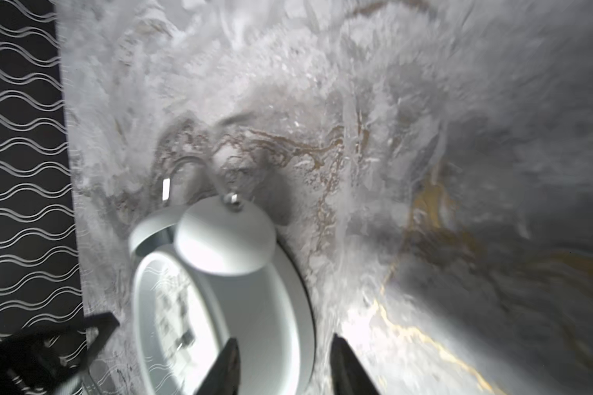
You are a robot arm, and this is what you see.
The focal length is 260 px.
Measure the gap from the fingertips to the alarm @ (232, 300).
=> 1.6 inches
